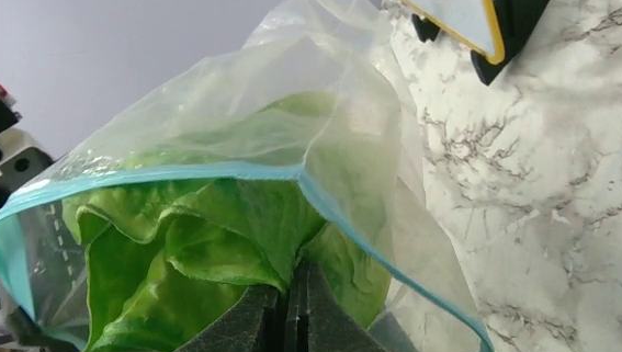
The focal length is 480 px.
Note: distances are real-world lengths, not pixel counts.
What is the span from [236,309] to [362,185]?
2.67 inches

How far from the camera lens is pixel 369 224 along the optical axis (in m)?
0.150

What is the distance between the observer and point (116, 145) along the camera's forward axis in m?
0.144

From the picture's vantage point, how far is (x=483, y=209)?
39.5 centimetres

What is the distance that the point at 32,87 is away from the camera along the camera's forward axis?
69.9 cm

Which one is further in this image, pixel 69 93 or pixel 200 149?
pixel 69 93

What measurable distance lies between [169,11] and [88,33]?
0.393 feet

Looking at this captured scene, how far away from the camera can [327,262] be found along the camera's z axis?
142 mm

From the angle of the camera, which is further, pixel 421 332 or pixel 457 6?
pixel 421 332

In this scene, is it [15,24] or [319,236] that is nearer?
[319,236]

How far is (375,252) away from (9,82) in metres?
0.726

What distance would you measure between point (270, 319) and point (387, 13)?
0.671m

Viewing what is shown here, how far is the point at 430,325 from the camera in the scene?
43.5cm

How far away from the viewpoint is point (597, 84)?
30.8 cm

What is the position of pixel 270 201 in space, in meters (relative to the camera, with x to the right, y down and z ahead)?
(-0.011, 0.007, 0.133)

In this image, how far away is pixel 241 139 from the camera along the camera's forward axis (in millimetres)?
141

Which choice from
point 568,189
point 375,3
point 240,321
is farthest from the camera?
point 375,3

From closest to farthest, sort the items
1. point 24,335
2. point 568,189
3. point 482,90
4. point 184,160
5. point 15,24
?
point 184,160, point 24,335, point 568,189, point 482,90, point 15,24

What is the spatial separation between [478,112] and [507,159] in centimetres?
6.8

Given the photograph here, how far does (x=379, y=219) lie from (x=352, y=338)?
0.074 meters

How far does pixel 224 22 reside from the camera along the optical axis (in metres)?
0.734

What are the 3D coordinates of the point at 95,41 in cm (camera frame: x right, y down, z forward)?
(-31.2, -19.4, 70.3)

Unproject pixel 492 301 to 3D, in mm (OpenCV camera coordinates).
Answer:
(141, 97, 361)
